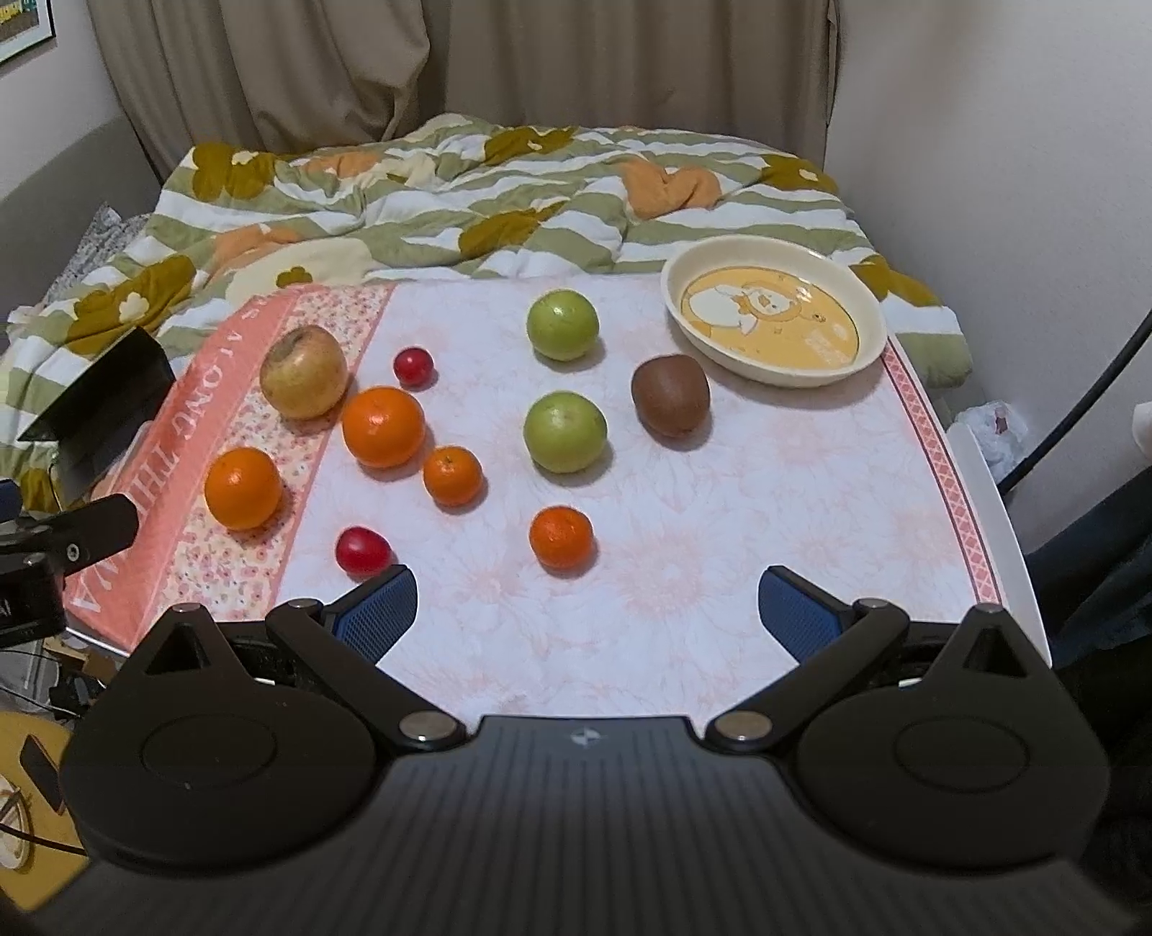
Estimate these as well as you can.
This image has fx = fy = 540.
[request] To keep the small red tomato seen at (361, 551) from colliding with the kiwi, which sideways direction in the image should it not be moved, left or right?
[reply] right
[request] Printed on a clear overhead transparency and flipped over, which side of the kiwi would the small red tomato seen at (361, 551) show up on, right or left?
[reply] right
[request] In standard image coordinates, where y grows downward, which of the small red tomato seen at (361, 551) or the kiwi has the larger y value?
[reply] the small red tomato
